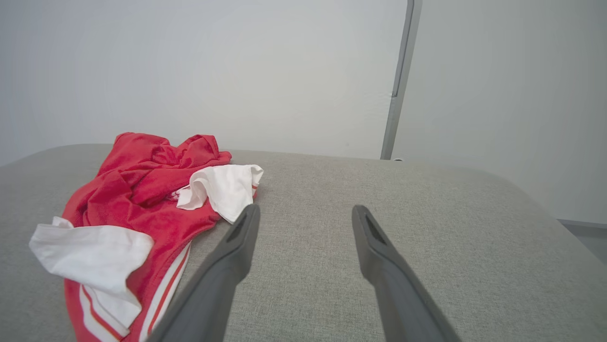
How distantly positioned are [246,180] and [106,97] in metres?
0.70

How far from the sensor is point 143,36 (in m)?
0.60

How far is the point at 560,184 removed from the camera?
0.67 metres

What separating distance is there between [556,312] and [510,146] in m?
0.60

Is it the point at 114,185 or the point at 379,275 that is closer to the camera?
the point at 379,275

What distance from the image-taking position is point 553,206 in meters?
0.70

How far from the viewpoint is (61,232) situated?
197 millimetres

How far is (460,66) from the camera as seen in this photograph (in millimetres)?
566

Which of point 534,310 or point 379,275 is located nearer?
point 379,275

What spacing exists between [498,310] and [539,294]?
0.183 ft

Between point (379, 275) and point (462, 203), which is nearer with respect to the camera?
point (379, 275)

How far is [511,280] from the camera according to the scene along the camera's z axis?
0.22 meters

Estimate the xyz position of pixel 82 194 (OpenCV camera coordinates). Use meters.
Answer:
(-0.244, 0.026, 0.252)

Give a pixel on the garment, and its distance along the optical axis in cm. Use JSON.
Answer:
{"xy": [142, 189], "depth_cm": 28.3}

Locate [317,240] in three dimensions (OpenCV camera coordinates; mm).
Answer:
(18, 77, 260)

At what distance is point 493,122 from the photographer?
61.3cm

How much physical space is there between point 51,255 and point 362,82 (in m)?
0.64

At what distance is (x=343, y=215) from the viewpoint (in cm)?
29.4
